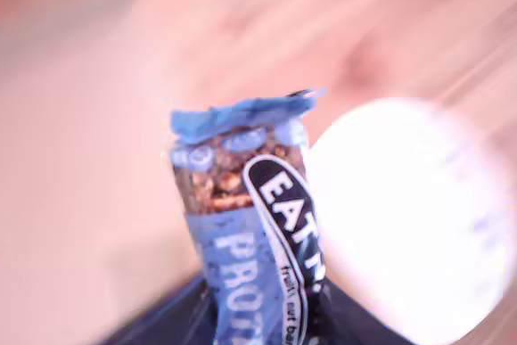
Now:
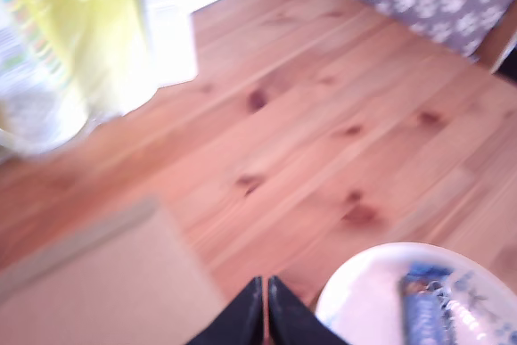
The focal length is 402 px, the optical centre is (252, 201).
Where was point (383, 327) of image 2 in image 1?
[383, 170]
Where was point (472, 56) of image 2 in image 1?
out of view
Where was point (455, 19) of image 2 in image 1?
out of view
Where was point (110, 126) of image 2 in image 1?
out of view
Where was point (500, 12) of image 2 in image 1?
out of view
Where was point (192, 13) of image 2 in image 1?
out of view
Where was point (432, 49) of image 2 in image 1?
out of view
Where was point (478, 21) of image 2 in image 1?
out of view
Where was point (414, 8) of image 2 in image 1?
out of view
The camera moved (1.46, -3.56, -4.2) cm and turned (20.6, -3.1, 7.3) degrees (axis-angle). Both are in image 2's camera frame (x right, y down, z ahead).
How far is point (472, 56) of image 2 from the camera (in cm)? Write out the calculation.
In image 1: out of view, so can't triangulate
Estimated depth ~ 67.8 cm
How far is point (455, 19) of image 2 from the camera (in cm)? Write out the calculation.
In image 1: out of view, so can't triangulate
Estimated depth ~ 67.0 cm
